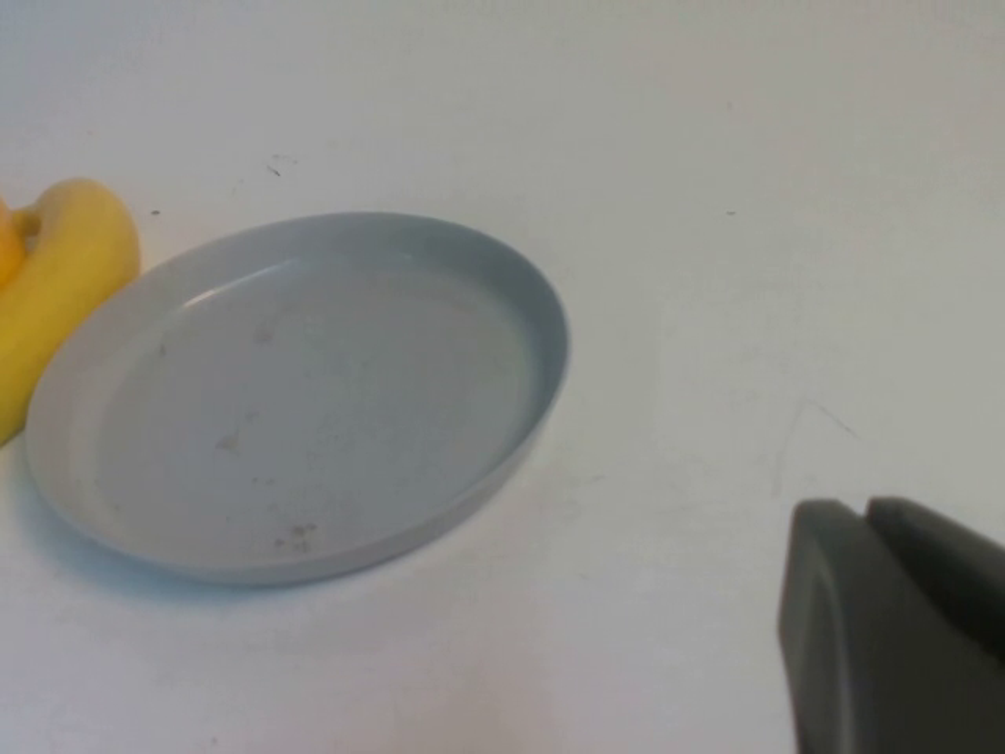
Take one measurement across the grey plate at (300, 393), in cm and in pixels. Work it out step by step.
Actual span ≈ 18.6 cm
Edges: (31, 473), (568, 330)
Apparent span = √((568 - 31)² + (473 - 330)²) = 556 px
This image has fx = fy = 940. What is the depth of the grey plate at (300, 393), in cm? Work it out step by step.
Distance from the camera = focal length · actual span / apparent span = 940 · 18.6 / 556 = 31.4 cm
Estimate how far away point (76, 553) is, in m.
0.294
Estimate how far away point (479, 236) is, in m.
0.382
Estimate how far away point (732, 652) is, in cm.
25.5
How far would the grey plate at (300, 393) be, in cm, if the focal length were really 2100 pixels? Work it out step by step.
Distance from the camera = focal length · actual span / apparent span = 2100 · 18.6 / 556 = 70.3 cm
